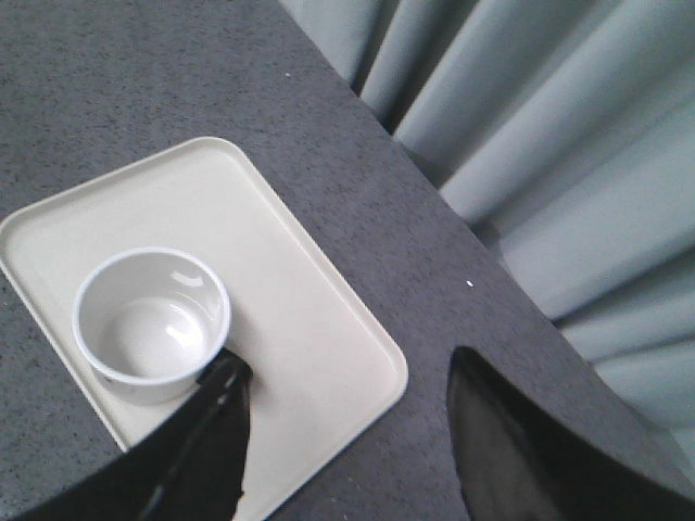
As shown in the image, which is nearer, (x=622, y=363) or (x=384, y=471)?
(x=384, y=471)

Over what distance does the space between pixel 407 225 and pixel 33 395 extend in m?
0.349

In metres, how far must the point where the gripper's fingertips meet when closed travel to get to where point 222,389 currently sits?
0.032

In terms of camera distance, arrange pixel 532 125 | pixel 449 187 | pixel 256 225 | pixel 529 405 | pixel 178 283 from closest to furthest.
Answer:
pixel 529 405
pixel 178 283
pixel 532 125
pixel 256 225
pixel 449 187

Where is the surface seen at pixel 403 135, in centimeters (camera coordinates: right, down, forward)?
(5.6, -12.4, 57.6)

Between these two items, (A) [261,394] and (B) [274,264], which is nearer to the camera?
(A) [261,394]

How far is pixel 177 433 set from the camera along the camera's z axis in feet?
0.271

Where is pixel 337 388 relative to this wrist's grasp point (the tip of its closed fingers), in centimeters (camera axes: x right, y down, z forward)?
(-1.2, 8.3, 32.1)

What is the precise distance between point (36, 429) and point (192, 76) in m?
0.353

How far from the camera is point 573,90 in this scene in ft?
1.343

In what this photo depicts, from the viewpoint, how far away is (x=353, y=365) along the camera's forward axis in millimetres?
451

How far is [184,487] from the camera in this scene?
0.238 feet

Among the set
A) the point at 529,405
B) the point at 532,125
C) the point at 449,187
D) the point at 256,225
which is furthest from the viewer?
the point at 449,187

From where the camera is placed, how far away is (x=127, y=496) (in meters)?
0.067

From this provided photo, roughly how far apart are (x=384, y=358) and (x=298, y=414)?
0.293 feet

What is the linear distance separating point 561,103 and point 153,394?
37.4 centimetres

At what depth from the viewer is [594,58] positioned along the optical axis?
384 mm

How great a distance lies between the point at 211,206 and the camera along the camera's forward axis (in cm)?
48.2

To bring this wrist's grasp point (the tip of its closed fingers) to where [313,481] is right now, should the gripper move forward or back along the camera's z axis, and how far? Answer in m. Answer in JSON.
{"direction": "forward", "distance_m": 0.286}

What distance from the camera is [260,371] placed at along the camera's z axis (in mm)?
427

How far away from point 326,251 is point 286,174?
90 mm

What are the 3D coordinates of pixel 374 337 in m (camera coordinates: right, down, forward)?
(0.020, 0.077, 0.468)

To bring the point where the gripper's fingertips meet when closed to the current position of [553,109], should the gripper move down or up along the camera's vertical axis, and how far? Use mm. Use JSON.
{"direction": "up", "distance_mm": 144}

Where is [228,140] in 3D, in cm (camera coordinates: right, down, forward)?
(-12.0, -10.7, 52.3)

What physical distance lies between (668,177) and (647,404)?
24.8cm

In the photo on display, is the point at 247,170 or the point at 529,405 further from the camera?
the point at 247,170

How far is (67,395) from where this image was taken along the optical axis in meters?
0.381
